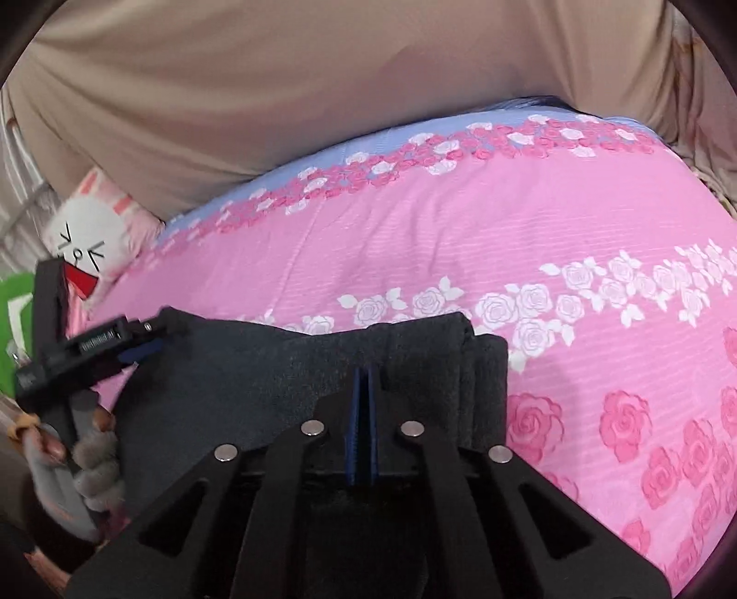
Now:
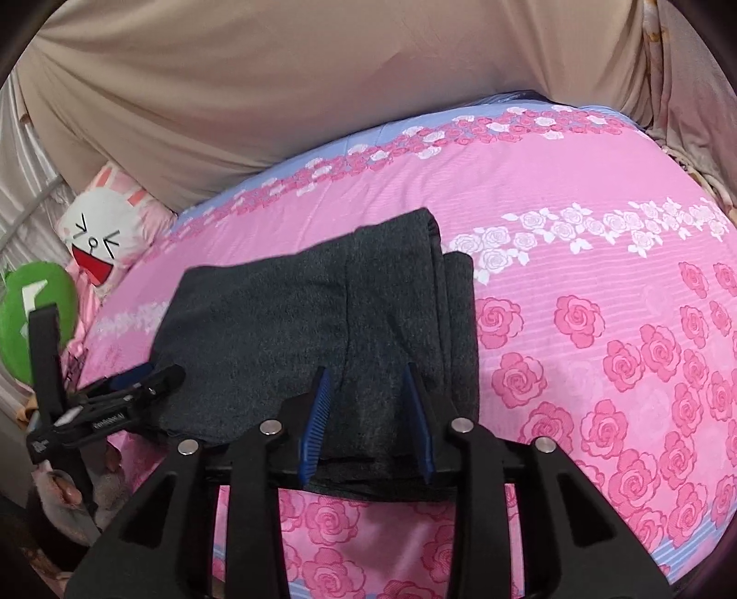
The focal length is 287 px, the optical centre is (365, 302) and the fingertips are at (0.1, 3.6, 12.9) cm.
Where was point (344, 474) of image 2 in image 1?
out of view
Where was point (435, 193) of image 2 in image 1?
[453, 225]
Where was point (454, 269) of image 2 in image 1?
[484, 364]
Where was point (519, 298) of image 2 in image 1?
[561, 396]
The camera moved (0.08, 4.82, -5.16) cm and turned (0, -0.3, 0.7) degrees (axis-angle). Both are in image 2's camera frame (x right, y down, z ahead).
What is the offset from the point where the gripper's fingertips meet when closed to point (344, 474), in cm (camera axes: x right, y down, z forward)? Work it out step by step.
Match in image 1: out of view, so can't triangulate
Depth ≈ 12.1 cm
Right of the camera ≈ -1.0 cm
Down from the camera ≈ 8.4 cm
Offset = (right, down, depth) − fingertips = (-1.0, 8.4, 12.1) − (0.1, 3.6, 12.9) = (-1.1, 4.8, -0.8) cm
Would the fingertips close on that exact spot? no
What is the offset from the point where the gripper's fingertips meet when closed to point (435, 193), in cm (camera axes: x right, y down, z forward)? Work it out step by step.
Match in image 1: (453, 225)
Lens distortion: too large to triangulate
Depth ≈ 26.8 cm
Right of the camera ≈ 7.1 cm
Down from the camera ≈ -11.1 cm
Offset = (right, down, depth) − fingertips = (7.1, -11.1, 26.8) − (0.1, 3.6, 12.9) = (7.0, -14.7, 13.9) cm
Would the fingertips close on that exact spot? no
